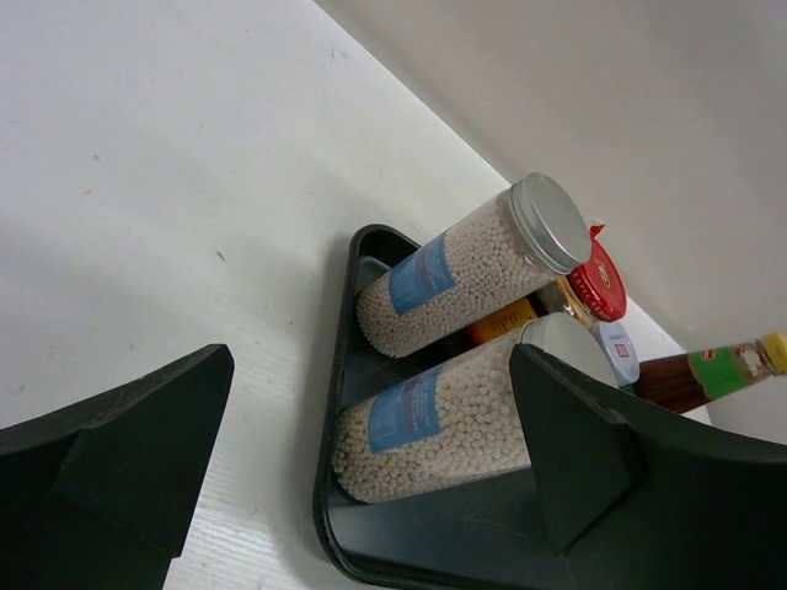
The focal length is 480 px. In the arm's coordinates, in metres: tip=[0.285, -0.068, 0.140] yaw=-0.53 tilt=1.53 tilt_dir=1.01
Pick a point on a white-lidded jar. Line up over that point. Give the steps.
White-lidded jar: at (525, 239)
Where the gripper would land: (195, 457)
Gap right in the image ≈ 0.090 m
Gap up in the image ≈ 0.096 m
Image right, in the arm's axes = (cos(yaw), sin(yaw)) = (cos(-0.53), sin(-0.53)) = (0.863, -0.506)
Image up, in the arm's axes = (-sin(yaw), cos(yaw)) = (0.506, 0.863)
Move = gap right × image right + gap up × image up = 0.090 × (0.863, -0.506) + 0.096 × (0.506, 0.863) = (0.126, 0.037) m
Goal = tip + move = (0.285, -0.068) + (0.126, 0.037) = (0.411, -0.031) m
Distance to move = √(0.126² + 0.037²) = 0.131 m
Lined up to begin with (within 0.02 m)? 0.131 ≥ 0.02, so no
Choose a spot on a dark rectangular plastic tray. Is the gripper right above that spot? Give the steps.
Dark rectangular plastic tray: at (474, 535)
Where the gripper would land: (195, 457)
Gap right in the image ≈ 0.197 m
Gap up in the image ≈ -0.011 m
Image right, in the arm's axes = (cos(yaw), sin(yaw)) = (cos(-0.53), sin(-0.53)) = (0.863, -0.506)
Image up, in the arm's axes = (-sin(yaw), cos(yaw)) = (0.506, 0.863)
Move = gap right × image right + gap up × image up = 0.197 × (0.863, -0.506) + (-0.011) × (0.506, 0.863) = (0.164, -0.109) m
Goal = tip + move = (0.285, -0.068) + (0.164, -0.109) = (0.449, -0.177) m
Distance to move = √(0.164² + (-0.109)²) = 0.197 m
Lined up (within 0.02 m)? 0.197 ≥ 0.02, so no
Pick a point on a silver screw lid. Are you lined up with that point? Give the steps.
Silver screw lid: at (547, 218)
Where the gripper would land: (195, 457)
Gap right in the image ≈ 0.094 m
Gap up in the image ≈ 0.105 m
Image right, in the arm's axes = (cos(yaw), sin(yaw)) = (cos(-0.53), sin(-0.53)) = (0.863, -0.506)
Image up, in the arm's axes = (-sin(yaw), cos(yaw)) = (0.506, 0.863)
Move = gap right × image right + gap up × image up = 0.094 × (0.863, -0.506) + 0.105 × (0.506, 0.863) = (0.134, 0.043) m
Goal = tip + move = (0.285, -0.068) + (0.134, 0.043) = (0.419, -0.025) m
Distance to move = √(0.134² + 0.043²) = 0.141 m
Lined up (within 0.02 m)? 0.141 ≥ 0.02, so no
